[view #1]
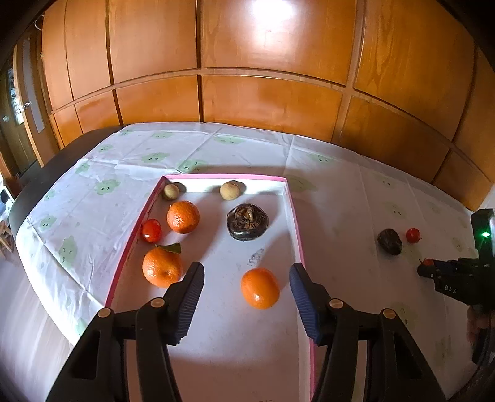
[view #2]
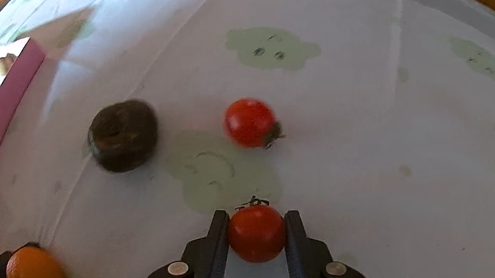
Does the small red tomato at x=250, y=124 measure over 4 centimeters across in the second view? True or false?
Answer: False
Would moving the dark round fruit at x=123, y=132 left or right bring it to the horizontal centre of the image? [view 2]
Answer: right
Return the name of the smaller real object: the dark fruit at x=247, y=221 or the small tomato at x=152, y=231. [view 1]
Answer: small tomato
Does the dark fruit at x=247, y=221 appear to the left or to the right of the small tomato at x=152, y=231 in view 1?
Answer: right
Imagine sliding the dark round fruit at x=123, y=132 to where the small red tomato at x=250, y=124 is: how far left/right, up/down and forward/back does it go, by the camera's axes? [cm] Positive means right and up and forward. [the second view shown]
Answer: 7, 0, 0
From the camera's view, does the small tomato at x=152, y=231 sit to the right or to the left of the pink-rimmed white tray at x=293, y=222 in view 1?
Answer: left
